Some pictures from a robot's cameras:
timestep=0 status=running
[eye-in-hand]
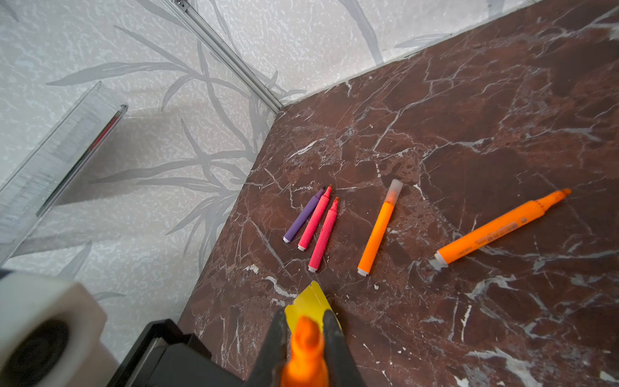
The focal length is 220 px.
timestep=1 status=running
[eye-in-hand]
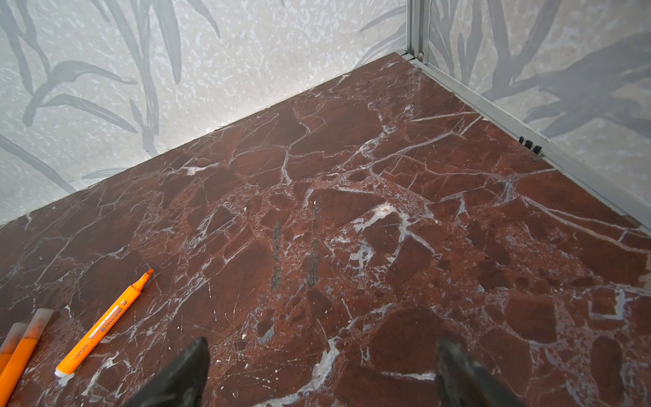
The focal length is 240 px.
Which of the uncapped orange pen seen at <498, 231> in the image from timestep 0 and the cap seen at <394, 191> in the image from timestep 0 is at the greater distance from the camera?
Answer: cap
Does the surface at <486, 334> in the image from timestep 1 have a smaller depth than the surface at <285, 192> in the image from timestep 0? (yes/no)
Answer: yes
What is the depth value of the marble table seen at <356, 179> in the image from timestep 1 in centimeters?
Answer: 31.8
